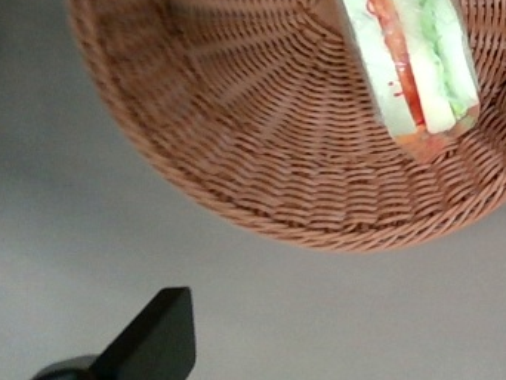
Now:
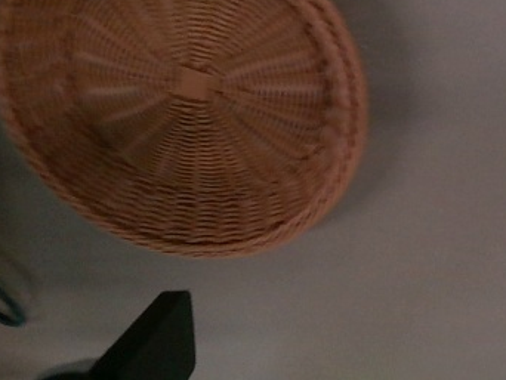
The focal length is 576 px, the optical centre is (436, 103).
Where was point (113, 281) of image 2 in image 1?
[92, 199]
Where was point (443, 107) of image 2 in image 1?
out of view
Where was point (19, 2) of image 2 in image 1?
out of view
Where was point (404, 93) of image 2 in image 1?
out of view
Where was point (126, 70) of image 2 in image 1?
out of view
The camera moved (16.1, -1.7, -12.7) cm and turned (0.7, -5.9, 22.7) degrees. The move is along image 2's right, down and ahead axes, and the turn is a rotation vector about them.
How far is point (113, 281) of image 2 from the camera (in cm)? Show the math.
In image 1: (92, 199)
Lens distortion: small
Without the rotation = (92, 199) rotated by (-0.7, 5.9, -22.7) degrees = (226, 310)
Shift in x = 226 - 113 = 113 px
Pixels from centre = 226 - 436 = -210 px
Depth = (focal length * move right - pixels from centre * move ahead) / shift = (576 * 16.1 - (-210) * (-12.7)) / 113 = (9273.6 - 2667) / 113 = 6606.6 / 113 = 58.5 cm
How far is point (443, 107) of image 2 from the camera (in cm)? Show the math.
In image 1: out of view, so can't triangulate
Estimated depth ~ 50.1 cm
